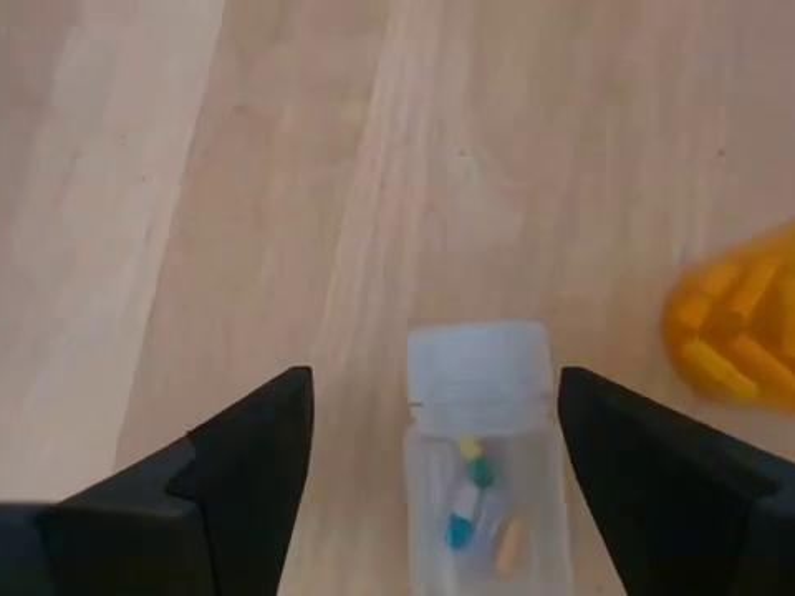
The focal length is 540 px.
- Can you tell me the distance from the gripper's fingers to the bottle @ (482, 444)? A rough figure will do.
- Roughly 0.03 m.
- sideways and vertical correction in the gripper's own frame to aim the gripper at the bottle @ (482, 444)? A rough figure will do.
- Right: 0.01 m, then down: 0.02 m.
